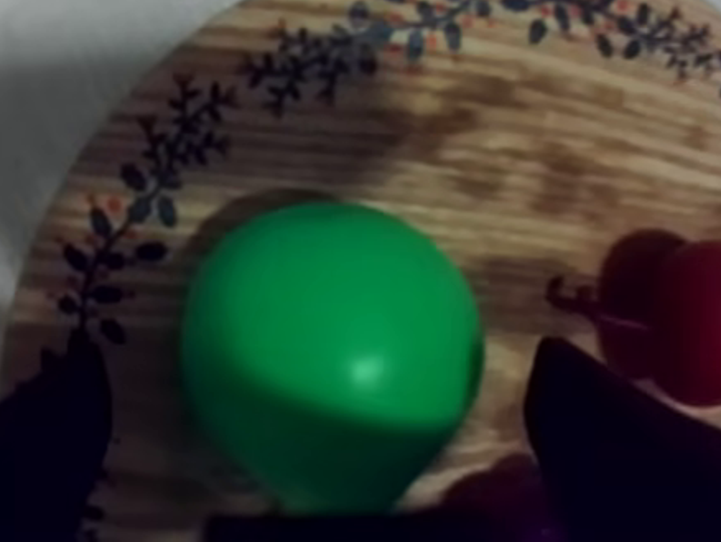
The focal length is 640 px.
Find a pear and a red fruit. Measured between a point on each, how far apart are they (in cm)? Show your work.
Pear: pixel (328, 327), depth ≈ 11.8 cm
Red fruit: pixel (707, 318), depth ≈ 14.6 cm
Gap in the image plane ≈ 10.5 cm
Depth gap = 14.6 - 11.8 = 2.8 cm
Total distance = √(gap in the image plane² + depth gap²) = √(10.5² + 2.8²) = 10.9 cm
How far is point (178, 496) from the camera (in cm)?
17.2
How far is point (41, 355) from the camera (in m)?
0.161
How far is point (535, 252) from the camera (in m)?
0.182
